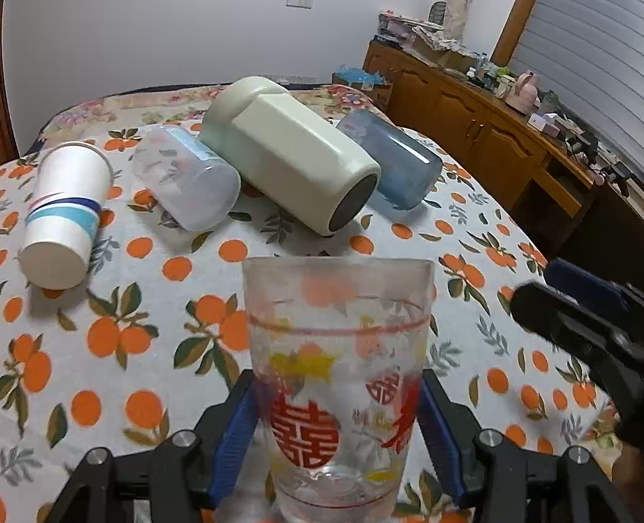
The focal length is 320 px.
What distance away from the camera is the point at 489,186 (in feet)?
4.508

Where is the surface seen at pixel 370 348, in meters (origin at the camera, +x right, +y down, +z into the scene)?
(0.012, 0.022, 0.077)

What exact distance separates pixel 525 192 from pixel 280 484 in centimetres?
149.8

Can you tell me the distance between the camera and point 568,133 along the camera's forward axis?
3.589 feet

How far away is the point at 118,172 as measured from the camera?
254mm

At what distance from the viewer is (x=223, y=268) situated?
0.206 meters

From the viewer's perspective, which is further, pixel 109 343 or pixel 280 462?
pixel 109 343

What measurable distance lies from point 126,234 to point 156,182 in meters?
0.045

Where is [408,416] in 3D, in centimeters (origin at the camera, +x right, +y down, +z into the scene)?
(2.7, 4.8, 8.8)

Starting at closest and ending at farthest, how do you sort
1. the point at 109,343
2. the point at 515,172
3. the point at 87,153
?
the point at 109,343
the point at 87,153
the point at 515,172

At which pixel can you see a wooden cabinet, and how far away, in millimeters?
(497,127), 1247 millimeters

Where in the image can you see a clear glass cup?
[338,391]

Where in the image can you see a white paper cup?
(61, 215)

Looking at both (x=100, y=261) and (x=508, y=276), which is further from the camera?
(x=508, y=276)

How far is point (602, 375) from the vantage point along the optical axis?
73 mm

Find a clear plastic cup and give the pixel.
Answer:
(184, 183)

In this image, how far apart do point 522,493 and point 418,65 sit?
205.8cm

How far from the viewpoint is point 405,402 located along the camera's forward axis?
3.36 inches

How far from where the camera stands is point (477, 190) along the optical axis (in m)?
0.389

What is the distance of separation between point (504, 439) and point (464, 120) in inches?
66.98

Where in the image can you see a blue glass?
[392,162]

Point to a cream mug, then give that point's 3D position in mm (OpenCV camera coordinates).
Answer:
[291, 157], at (-21, -71, 207)

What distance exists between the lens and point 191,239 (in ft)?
0.711
